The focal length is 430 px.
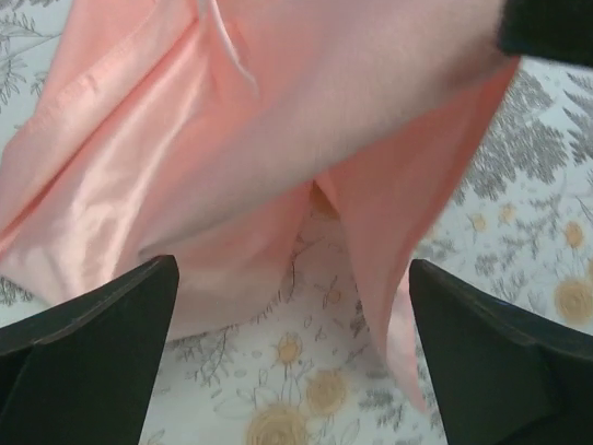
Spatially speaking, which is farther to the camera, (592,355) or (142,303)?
(142,303)

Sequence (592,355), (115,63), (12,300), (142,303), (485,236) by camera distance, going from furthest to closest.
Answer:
(485,236), (115,63), (12,300), (142,303), (592,355)

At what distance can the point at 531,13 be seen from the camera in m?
0.063

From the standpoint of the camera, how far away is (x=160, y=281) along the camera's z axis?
133 mm

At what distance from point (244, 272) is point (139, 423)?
0.152m

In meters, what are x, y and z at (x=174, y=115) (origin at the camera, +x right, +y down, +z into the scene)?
(-0.081, -0.071, 0.284)

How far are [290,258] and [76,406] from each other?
0.708ft

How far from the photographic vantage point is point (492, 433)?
0.088 metres

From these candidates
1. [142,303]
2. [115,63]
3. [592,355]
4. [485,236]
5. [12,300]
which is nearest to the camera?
[592,355]

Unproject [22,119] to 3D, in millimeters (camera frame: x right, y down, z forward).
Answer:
(-174, -65, 268)

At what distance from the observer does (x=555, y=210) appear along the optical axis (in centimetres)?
35.9

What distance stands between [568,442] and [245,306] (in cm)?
22.3

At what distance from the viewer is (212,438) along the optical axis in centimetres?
26.3

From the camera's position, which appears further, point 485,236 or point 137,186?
point 485,236

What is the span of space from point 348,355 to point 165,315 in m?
0.183

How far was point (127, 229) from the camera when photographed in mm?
270

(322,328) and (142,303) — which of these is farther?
(322,328)

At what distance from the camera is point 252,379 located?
275 millimetres

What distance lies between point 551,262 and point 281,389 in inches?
9.50

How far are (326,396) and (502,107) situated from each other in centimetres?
27.8

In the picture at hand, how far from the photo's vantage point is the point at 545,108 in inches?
14.80

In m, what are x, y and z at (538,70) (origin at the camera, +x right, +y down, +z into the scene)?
(0.219, -0.137, 0.383)

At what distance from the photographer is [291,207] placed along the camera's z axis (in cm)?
28.7
